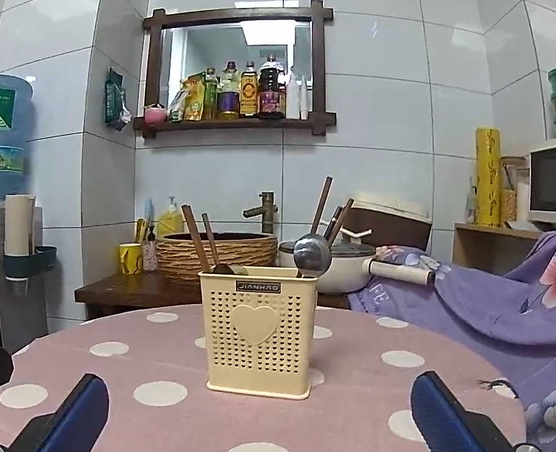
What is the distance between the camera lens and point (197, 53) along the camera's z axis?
1431 mm

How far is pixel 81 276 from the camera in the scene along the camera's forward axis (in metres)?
1.052

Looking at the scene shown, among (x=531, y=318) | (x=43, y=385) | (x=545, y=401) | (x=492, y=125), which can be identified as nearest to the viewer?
(x=43, y=385)

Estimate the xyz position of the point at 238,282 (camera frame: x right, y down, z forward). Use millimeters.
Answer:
(-45, 65, 432)

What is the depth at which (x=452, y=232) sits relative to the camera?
4.598 feet

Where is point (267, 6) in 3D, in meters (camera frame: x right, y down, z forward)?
(-0.032, -0.929, 1.394)

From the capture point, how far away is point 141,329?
2.226ft

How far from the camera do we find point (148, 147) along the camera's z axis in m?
1.436

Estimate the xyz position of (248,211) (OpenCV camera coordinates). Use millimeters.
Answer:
(-100, -49, 1287)

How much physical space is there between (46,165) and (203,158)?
1.961 ft

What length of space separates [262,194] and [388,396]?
0.984m

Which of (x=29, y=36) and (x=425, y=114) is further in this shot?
(x=425, y=114)

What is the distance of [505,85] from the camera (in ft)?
4.072

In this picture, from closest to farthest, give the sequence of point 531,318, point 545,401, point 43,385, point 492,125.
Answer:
point 43,385, point 545,401, point 531,318, point 492,125

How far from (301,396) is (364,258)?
1.975 ft

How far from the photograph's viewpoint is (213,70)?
4.456 feet

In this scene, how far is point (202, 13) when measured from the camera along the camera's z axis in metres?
1.356

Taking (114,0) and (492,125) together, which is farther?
(492,125)

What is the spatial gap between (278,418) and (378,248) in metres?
0.810

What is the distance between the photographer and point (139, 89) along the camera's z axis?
1.423 meters

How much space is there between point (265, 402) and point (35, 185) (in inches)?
41.82

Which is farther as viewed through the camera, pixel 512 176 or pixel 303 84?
pixel 303 84

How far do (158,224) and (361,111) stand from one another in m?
0.893
